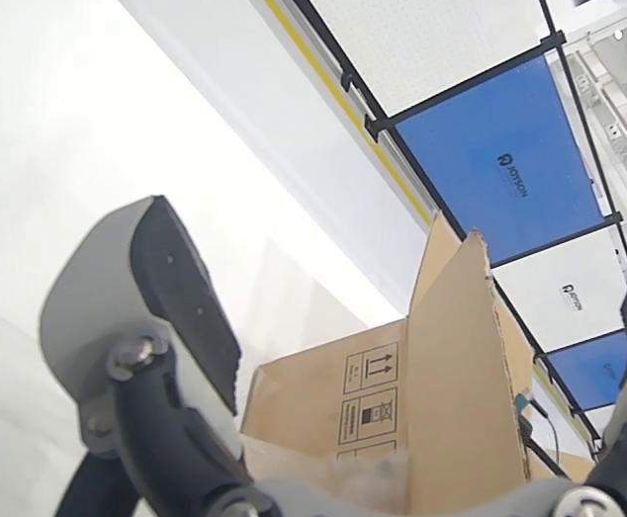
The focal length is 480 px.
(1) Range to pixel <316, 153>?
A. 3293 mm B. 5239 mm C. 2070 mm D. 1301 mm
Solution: C
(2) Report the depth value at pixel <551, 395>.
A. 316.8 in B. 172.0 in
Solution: B
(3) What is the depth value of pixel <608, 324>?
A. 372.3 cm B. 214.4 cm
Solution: A
